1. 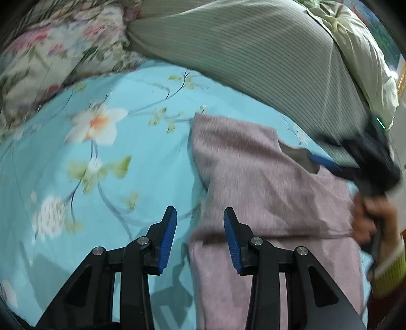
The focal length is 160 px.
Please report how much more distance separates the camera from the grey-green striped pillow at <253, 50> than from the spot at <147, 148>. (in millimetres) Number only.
87
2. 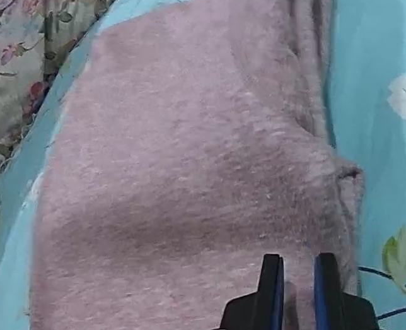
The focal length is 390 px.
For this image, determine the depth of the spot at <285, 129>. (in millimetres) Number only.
132
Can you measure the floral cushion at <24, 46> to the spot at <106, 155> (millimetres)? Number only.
493
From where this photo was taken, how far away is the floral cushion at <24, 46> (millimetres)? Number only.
586
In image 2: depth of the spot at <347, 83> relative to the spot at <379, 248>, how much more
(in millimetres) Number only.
52
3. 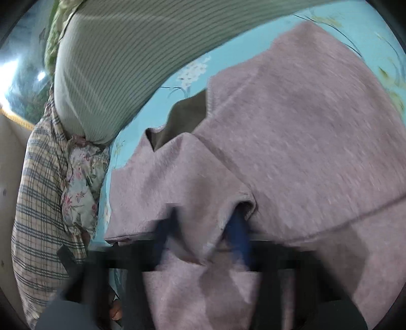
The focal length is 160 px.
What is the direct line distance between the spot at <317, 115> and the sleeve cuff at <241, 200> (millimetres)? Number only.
91
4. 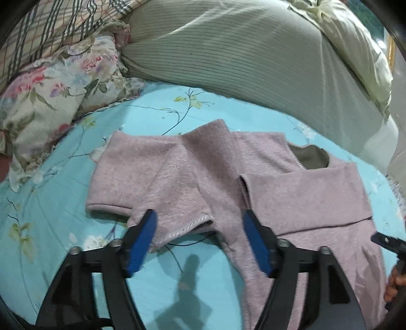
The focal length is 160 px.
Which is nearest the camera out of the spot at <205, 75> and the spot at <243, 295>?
spot at <243, 295>
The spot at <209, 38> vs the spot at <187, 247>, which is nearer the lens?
spot at <187, 247>
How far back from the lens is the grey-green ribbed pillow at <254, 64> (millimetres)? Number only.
311
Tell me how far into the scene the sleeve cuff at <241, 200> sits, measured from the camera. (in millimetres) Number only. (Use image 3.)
117
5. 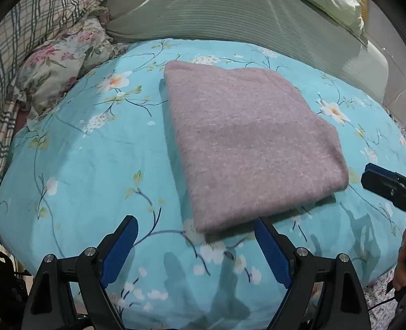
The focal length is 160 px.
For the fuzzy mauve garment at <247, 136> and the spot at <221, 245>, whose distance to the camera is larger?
fuzzy mauve garment at <247, 136>
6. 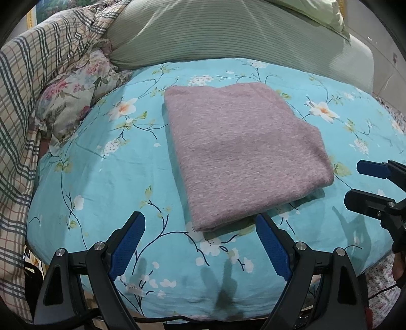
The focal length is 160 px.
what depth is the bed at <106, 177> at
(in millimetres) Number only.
236
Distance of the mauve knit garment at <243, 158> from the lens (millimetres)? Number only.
200
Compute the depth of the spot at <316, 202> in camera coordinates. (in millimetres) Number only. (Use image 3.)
81
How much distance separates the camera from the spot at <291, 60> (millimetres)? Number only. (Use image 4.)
278
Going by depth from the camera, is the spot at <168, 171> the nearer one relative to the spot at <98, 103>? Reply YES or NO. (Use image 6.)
YES
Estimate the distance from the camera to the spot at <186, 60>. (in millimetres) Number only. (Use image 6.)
484
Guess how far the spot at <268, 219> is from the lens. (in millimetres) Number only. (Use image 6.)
96
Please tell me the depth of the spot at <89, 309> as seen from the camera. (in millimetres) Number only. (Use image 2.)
181
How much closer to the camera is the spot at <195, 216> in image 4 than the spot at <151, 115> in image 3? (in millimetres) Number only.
167
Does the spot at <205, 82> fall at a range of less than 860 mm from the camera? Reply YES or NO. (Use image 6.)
YES
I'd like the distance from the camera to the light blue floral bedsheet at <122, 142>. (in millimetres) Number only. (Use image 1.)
187
